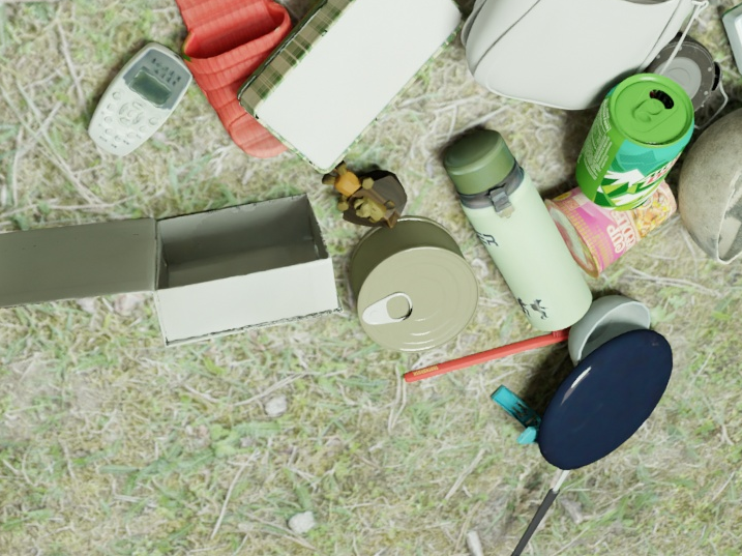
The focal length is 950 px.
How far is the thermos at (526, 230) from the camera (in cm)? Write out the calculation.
Edges: (462, 134), (575, 323)
Real span across the view ≈ 22.9 cm
Apparent span = √((575 − 462)² + (323 − 134)²) = 220 px
Distance from the camera = focal length × real span / apparent span = 950 × 22.9 / 220 = 98.9 cm
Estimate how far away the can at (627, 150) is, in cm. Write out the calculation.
Edges: (672, 80), (593, 202)
Real span across the view ≈ 13.8 cm
Apparent span = √((672 − 593)² + (202 − 80)²) = 145 px
Distance from the camera = focal length × real span / apparent span = 950 × 13.8 / 145 = 90.4 cm
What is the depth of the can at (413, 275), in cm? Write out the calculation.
Edges: (412, 216), (412, 352)
Real span across the view ≈ 14.3 cm
Apparent span = 352 − 216 = 136 px
Distance from the camera = focal length × real span / apparent span = 950 × 14.3 / 136 = 99.9 cm
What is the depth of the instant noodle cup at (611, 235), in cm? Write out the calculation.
Edges: (565, 242), (669, 187)
Real span across the view ≈ 12.3 cm
Apparent span = √((669 − 565)² + (242 − 187)²) = 118 px
Distance from the camera = focal length × real span / apparent span = 950 × 12.3 / 118 = 99.0 cm
